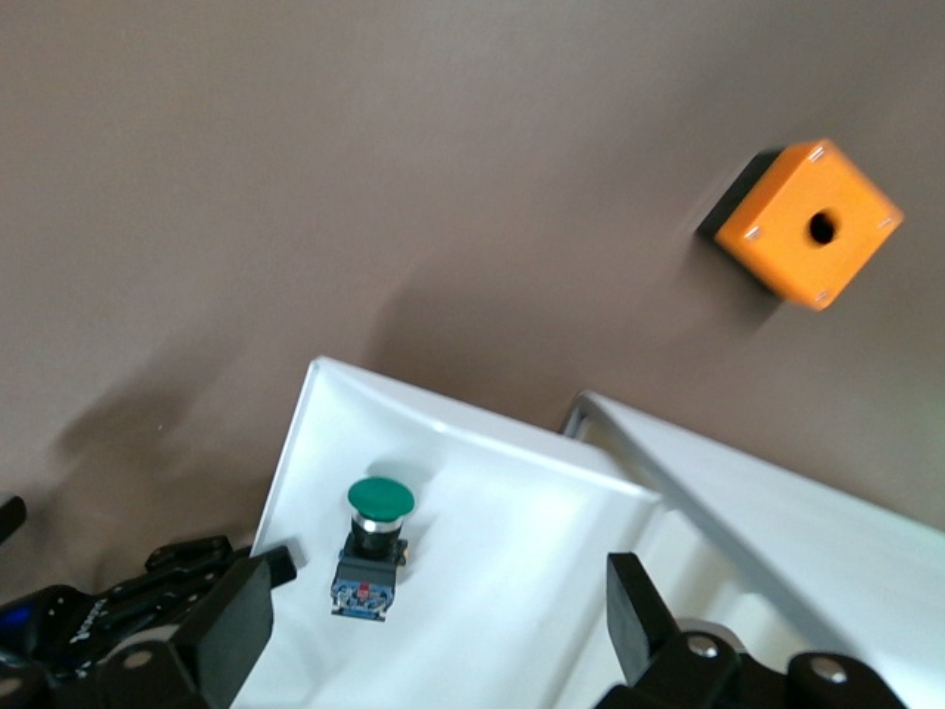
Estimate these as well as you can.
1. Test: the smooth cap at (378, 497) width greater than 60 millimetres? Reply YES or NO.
NO.
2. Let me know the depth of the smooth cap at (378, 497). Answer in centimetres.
30.9
